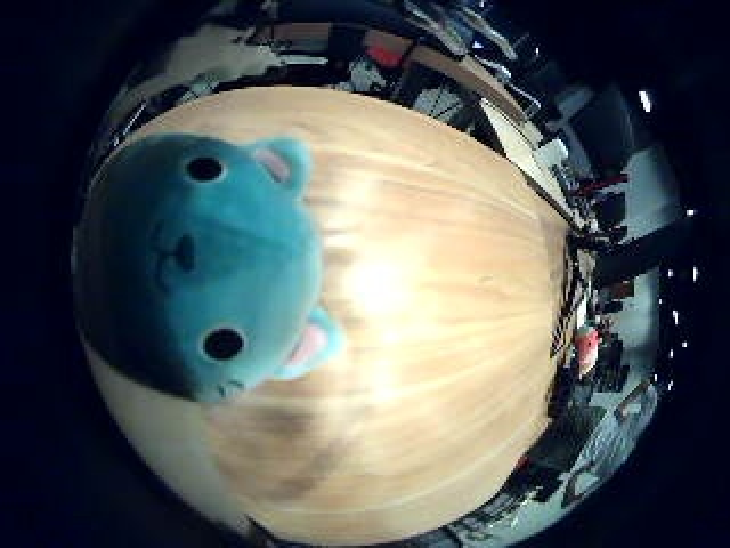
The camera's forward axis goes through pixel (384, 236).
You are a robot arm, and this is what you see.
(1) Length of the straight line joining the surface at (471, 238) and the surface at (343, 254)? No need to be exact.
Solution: 11 cm
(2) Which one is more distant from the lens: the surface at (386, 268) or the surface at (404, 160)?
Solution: the surface at (404, 160)
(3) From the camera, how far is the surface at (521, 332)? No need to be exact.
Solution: 15 cm
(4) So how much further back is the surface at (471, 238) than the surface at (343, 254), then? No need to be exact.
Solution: 4 cm
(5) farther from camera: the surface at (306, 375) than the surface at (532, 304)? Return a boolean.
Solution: false
